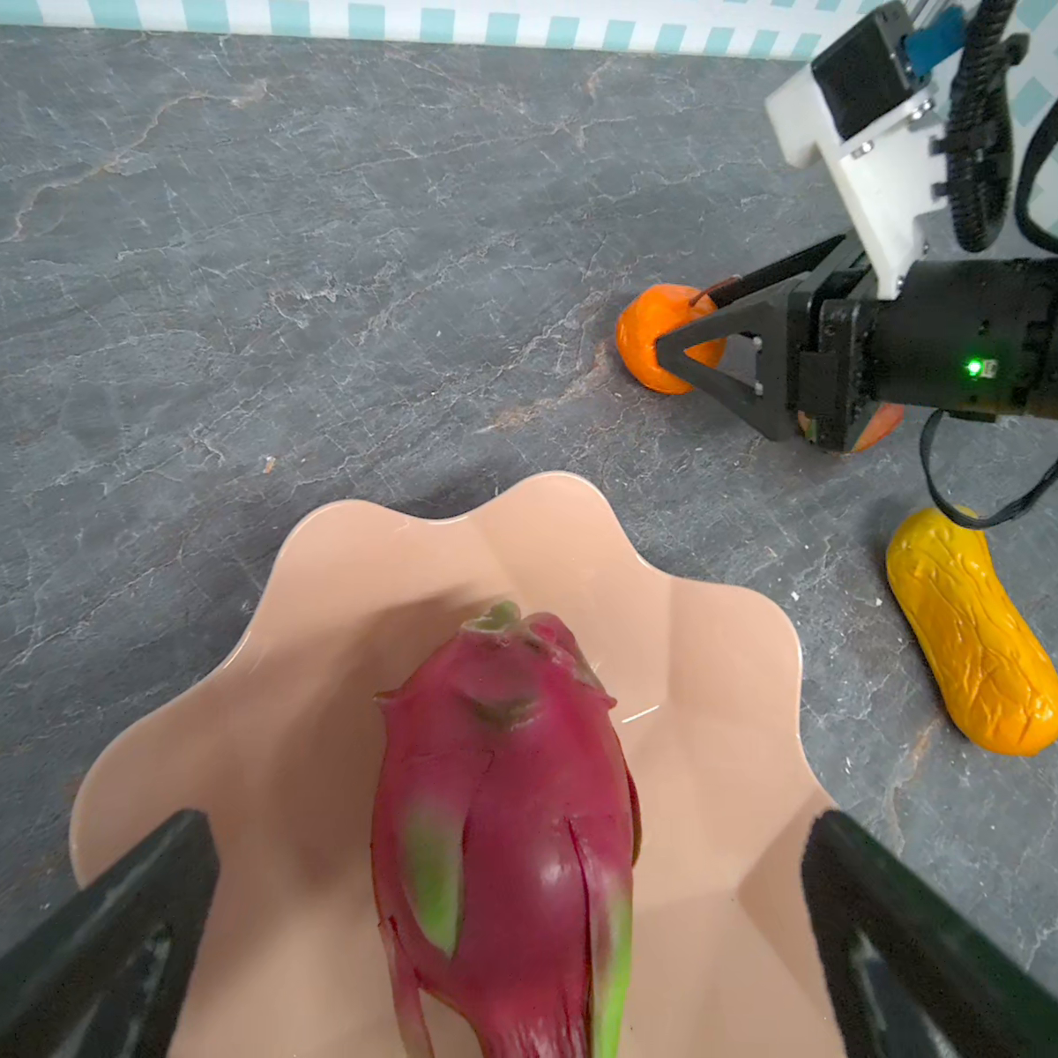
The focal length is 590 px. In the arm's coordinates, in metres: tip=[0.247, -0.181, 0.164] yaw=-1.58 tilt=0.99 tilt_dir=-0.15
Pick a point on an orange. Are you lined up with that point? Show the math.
Orange: at (667, 306)
Spot straight below the gripper: (441, 858)
Gap right in the picture ≈ 0.120 m
Gap up in the picture ≈ 0.249 m
Picture right, in the arm's axes = (cos(yaw), sin(yaw)) = (cos(-1.58), sin(-1.58)) = (-0.009, -1.000)
Picture up, in the arm's axes = (-sin(yaw), cos(yaw)) = (1.000, -0.009)
Move = gap right · picture right + gap up · picture up = 0.120 · (-0.009, -1.000) + 0.249 · (1.000, -0.009) = (0.248, -0.122) m
New position = tip + move = (0.247, -0.181) + (0.248, -0.122) = (0.495, -0.303) m
Length of the move = √(0.248² + (-0.122)²) = 0.276 m
Lined up (within 0.02 m)? 0.276 ≥ 0.02, so no
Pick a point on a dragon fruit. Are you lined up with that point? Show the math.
Dragon fruit: at (509, 817)
Spot straight below the gripper: (441, 858)
Gap right in the picture ≈ 0.018 m
Gap up in the picture ≈ 0.008 m
Picture right, in the arm's axes = (cos(yaw), sin(yaw)) = (cos(-1.58), sin(-1.58)) = (-0.009, -1.000)
Picture up, in the arm's axes = (-sin(yaw), cos(yaw)) = (1.000, -0.009)
Move = gap right · picture right + gap up · picture up = 0.018 · (-0.009, -1.000) + 0.008 · (1.000, -0.009) = (0.008, -0.018) m
New position = tip + move = (0.247, -0.181) + (0.008, -0.018) = (0.255, -0.199) m
Length of the move = √(0.008² + (-0.018)²) = 0.01970 m
Lined up (within 0.02 m)? 0.01970 < 0.02, so yes
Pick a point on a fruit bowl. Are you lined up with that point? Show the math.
Fruit bowl: at (262, 747)
Spot straight below the gripper: (441, 858)
Gap right in the picture ≈ -0.055 m
Gap up in the picture ≈ 0.031 m
Picture right, in the arm's axes = (cos(yaw), sin(yaw)) = (cos(-1.58), sin(-1.58)) = (-0.009, -1.000)
Picture up, in the arm's axes = (-sin(yaw), cos(yaw)) = (1.000, -0.009)
Move = gap right · picture right + gap up · picture up = -0.055 · (-0.009, -1.000) + 0.031 · (1.000, -0.009) = (0.031, 0.055) m
New position = tip + move = (0.247, -0.181) + (0.031, 0.055) = (0.278, -0.126) m
Length of the move = √(0.031² + 0.055²) = 0.063 m
Lined up (within 0.02 m)? 0.063 ≥ 0.02, so no
